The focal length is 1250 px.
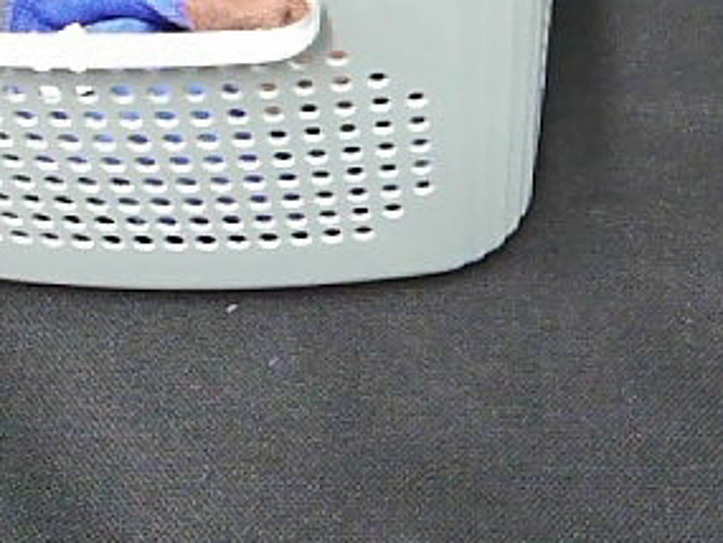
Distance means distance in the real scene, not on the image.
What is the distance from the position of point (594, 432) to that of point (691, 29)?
0.184 metres

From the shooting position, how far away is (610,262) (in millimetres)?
431

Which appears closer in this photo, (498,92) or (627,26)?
(498,92)

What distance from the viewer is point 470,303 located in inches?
16.84

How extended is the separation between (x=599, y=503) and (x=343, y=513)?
3.06 inches

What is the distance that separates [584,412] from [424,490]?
5.7 cm

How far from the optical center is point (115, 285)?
44.0 cm

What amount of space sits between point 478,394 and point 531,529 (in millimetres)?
48

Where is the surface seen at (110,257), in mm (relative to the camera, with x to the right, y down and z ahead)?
(-84, -5, 424)

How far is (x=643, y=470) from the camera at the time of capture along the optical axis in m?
0.386

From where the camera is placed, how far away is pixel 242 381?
420 millimetres

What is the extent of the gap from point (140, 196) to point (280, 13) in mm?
74

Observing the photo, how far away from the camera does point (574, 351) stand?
0.412 meters

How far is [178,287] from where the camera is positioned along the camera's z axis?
17.30 inches

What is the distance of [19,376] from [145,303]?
4.8 centimetres

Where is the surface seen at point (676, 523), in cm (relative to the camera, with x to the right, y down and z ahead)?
(9.3, 7.5, 37.5)

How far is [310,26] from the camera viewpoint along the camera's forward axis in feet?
1.067

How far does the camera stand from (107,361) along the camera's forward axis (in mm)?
430

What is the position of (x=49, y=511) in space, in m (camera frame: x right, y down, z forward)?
(-0.096, 0.073, 0.400)
